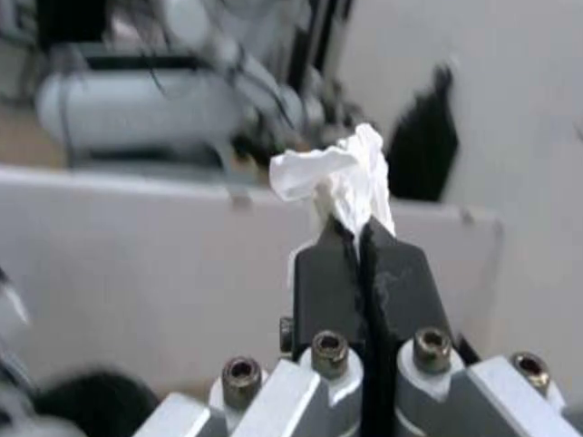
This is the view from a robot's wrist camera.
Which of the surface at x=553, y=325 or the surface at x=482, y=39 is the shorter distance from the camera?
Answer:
The surface at x=553, y=325.
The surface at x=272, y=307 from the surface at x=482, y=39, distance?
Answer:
1.01 m.
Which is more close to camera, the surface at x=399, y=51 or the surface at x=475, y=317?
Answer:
The surface at x=475, y=317.
